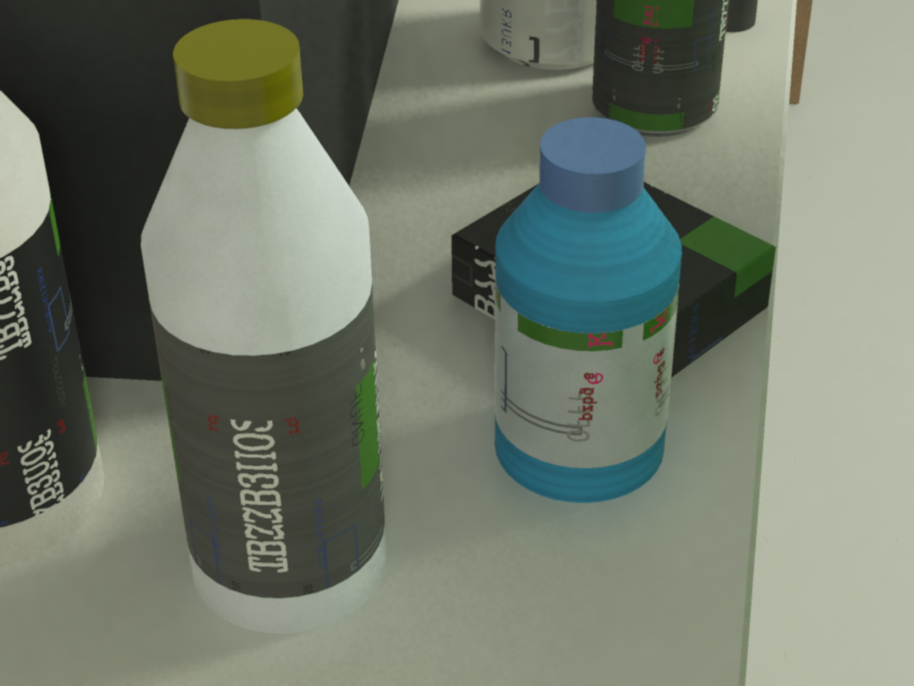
In this image, the depth of the bottle at pixel column 266, row 342 is roughly 423 millimetres.
The straight-line distance between pixel column 626, row 195 and the bottle at pixel column 266, row 342 is 117 millimetres.
Between pixel column 186, row 358 and pixel column 701, row 502, the distance is 181 millimetres.
Straight-line distance, pixel column 894, row 343 to pixel column 659, row 137: 1221 millimetres.
The depth of pixel column 530, row 180 is 674 millimetres.
